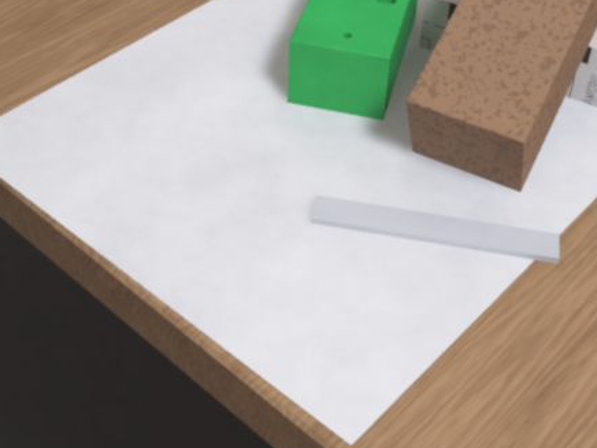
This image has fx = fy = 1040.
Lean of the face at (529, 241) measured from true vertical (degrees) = 90°
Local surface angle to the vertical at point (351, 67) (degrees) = 0°
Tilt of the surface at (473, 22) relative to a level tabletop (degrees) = 22°
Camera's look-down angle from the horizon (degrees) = 45°
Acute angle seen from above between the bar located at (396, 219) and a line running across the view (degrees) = 11°
